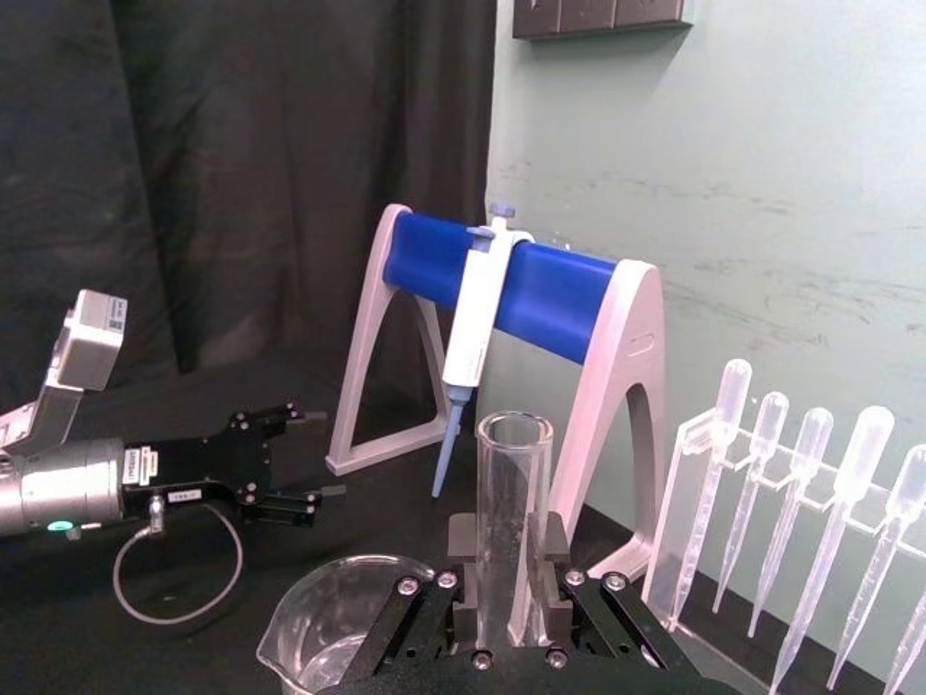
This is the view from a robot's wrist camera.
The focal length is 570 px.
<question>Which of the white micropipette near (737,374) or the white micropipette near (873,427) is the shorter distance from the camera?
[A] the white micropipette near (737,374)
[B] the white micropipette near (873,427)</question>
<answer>B</answer>
